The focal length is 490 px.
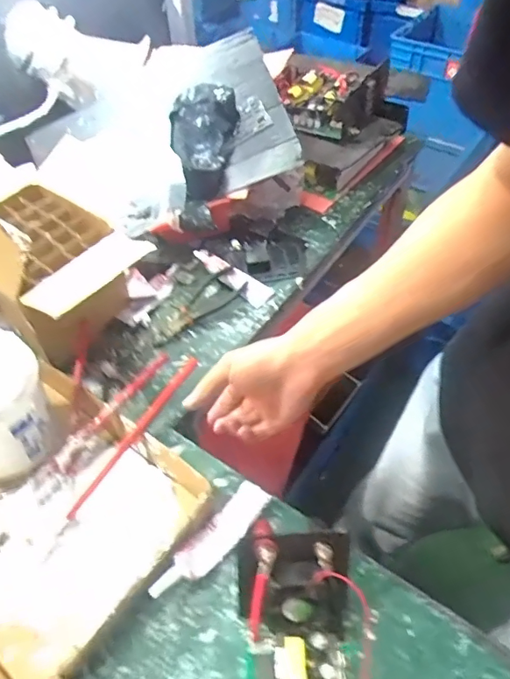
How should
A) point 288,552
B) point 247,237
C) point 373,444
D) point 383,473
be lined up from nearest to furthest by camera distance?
point 288,552, point 383,473, point 247,237, point 373,444

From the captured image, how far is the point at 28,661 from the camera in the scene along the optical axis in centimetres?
42.9

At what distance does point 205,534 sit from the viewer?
495 millimetres

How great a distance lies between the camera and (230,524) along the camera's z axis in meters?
0.501

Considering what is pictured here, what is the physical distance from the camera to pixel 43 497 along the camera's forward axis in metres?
0.526

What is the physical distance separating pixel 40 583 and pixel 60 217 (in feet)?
1.390

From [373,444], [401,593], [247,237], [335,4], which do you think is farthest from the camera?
[335,4]

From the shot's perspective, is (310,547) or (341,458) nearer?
(310,547)

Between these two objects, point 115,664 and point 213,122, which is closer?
point 115,664

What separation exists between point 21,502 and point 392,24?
227.2cm

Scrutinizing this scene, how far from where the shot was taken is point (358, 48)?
1.980 meters

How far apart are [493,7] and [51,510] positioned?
554mm

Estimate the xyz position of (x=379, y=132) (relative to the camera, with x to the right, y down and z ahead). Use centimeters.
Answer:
(22.9, -38.0, 90.7)

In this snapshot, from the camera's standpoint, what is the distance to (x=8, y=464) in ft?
1.741

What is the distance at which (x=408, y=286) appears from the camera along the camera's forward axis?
0.405m

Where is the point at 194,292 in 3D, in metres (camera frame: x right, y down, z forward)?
(-0.091, -0.070, 0.737)

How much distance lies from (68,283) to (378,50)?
201.9cm

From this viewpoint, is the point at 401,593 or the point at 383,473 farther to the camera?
the point at 383,473

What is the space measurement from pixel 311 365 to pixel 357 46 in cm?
197.3

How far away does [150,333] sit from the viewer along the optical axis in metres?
0.677

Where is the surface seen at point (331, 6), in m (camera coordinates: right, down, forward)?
(0.311, -1.352, 2.003)

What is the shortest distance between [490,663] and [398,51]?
164.7 cm

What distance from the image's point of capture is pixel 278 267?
0.743m
